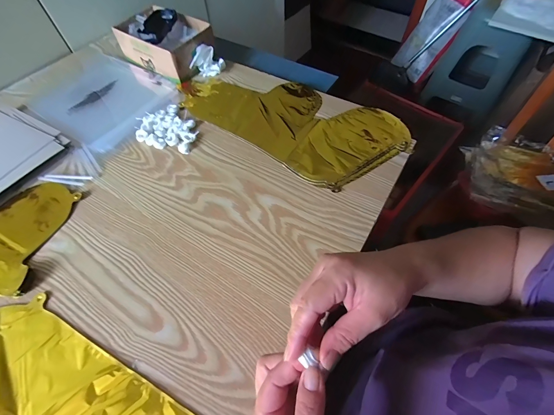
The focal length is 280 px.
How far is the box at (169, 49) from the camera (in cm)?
60.7
